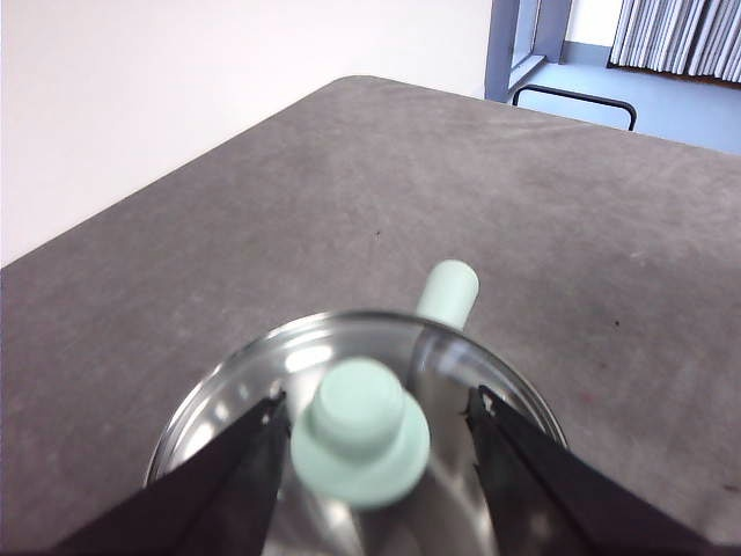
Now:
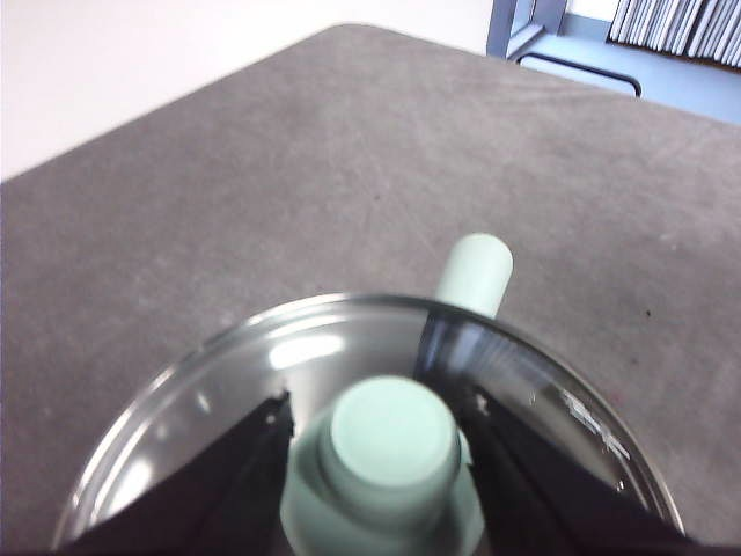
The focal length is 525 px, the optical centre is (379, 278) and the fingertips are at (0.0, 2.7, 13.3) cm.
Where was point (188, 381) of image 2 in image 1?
[216, 390]
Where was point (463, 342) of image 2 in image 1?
[428, 345]
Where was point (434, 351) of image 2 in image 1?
[410, 356]
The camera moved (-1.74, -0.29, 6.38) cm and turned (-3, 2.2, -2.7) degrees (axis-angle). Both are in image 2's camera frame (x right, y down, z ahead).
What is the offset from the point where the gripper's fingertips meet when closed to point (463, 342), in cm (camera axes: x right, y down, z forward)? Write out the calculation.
Same point in image 1: (428, 345)
Lens distortion: small
With the camera's turn undone = (428, 345) rotated by (3, -2.2, 2.7) degrees = (405, 319)
Parallax in x = 405 - 463 = -58 px
Pixels from centre = 405 - 379 = 26 px
Depth = (focal length * move right - pixels from centre * move ahead) / parallax = (525 * (-1.74) - 26 * 6.38) / (-58) = (-913.5 - 165.88) / (-58) = -1079.38 / (-58) = 18.6 cm
Right of the camera = (x - centre x) * depth / focal length = (463 - 379) * 18.6 / 525 = 3.0 cm
Down from the camera = (y - centre y) * depth / focal length = (342 - 278) * 18.6 / 525 = 2.3 cm
Offset = (right, down, depth) - fingertips = (3.0, 2.3, 18.6) - (0.0, 2.7, 13.3) = (3.0, -0.4, 5.3) cm
Would the fingertips close on that exact spot? no
